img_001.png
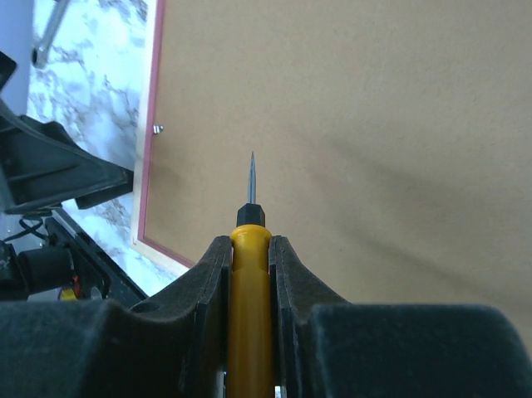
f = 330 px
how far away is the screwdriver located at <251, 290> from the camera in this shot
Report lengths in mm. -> 109
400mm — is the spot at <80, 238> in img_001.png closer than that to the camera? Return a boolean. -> false
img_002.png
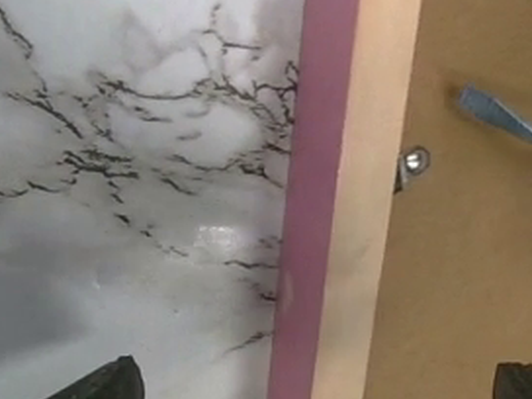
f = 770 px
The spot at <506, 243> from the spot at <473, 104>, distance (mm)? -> 47
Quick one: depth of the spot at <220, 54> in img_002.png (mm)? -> 161
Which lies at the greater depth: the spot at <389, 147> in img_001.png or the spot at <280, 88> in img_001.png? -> spot at <280, 88> in img_001.png
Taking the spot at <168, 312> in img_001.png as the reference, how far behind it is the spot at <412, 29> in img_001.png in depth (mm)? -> 117
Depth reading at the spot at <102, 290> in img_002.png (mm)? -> 164
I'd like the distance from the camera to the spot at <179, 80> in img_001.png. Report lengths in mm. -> 304
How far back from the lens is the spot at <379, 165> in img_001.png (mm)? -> 200
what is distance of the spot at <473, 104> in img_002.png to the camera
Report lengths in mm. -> 176
